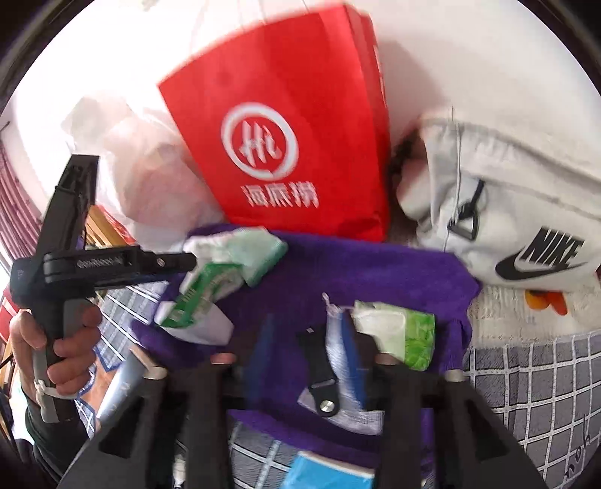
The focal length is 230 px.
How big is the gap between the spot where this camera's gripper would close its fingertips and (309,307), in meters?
0.12

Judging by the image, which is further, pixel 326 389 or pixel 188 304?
pixel 188 304

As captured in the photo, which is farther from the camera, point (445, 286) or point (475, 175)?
point (445, 286)

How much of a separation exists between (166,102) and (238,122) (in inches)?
4.39

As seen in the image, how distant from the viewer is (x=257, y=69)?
149 millimetres

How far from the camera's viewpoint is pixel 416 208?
0.23 metres

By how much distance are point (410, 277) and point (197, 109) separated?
294 millimetres

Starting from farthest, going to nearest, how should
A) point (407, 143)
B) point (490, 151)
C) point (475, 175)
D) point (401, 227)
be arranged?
point (401, 227) → point (407, 143) → point (475, 175) → point (490, 151)

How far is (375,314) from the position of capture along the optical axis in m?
0.18

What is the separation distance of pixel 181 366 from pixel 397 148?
0.35 metres

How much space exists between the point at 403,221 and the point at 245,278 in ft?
0.74

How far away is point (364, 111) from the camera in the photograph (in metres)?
0.16

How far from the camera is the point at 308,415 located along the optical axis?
0.545 feet

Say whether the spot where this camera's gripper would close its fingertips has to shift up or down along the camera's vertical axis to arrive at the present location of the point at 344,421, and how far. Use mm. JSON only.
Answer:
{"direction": "down", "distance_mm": 101}

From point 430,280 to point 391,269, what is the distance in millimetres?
46

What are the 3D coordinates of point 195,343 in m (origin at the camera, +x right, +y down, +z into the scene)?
(-0.132, 0.105, 0.241)

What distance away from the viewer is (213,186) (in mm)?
288

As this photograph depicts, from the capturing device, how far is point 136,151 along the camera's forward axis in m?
0.23

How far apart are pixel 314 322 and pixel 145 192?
284 mm

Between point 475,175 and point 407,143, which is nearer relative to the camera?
point 475,175

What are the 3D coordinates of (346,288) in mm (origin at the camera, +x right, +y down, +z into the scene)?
(45, 35, 250)

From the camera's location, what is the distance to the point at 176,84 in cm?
17.2

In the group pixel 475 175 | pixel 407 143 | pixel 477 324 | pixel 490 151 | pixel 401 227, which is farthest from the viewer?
pixel 401 227

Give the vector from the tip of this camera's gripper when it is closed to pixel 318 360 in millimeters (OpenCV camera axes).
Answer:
(11, 63, 76)

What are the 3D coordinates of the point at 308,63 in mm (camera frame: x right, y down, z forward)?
(2, -152, 136)

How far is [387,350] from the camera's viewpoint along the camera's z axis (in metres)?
0.17

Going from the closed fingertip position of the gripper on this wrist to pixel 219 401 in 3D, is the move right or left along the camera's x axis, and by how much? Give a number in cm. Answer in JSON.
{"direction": "left", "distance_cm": 2.4}
